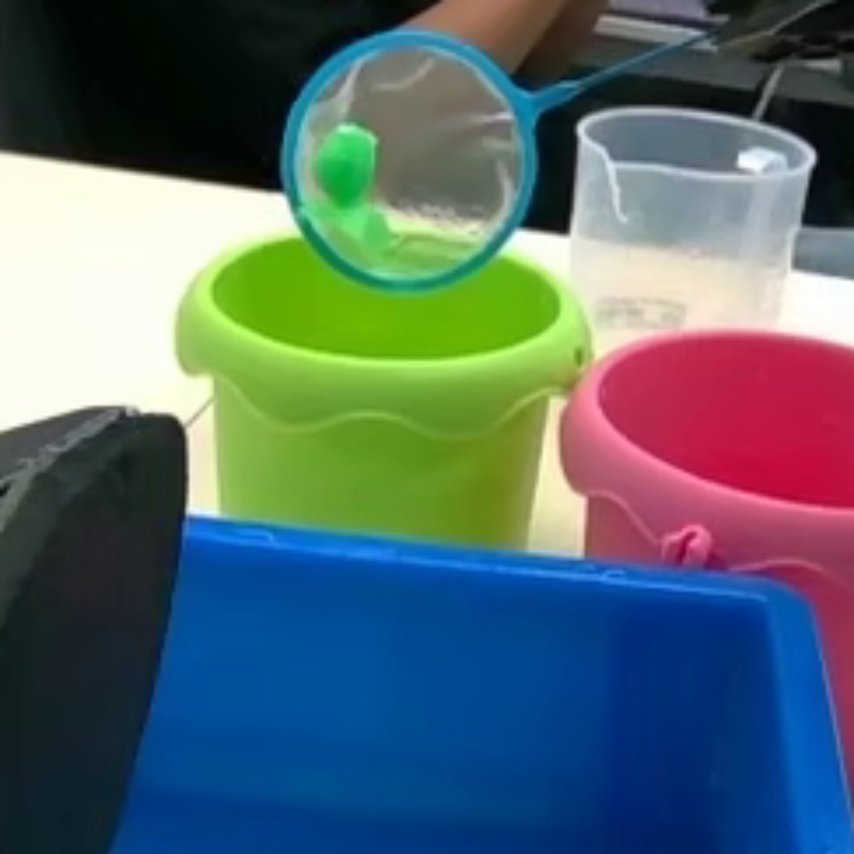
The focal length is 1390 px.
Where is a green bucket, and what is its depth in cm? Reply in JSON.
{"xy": [376, 414], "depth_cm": 34.5}
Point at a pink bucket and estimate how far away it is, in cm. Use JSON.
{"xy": [719, 432], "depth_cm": 38.6}
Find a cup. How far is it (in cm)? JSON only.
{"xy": [687, 197], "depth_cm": 45.0}
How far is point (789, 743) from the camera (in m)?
0.242
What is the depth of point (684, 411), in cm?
38.1
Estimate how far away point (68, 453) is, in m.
0.080
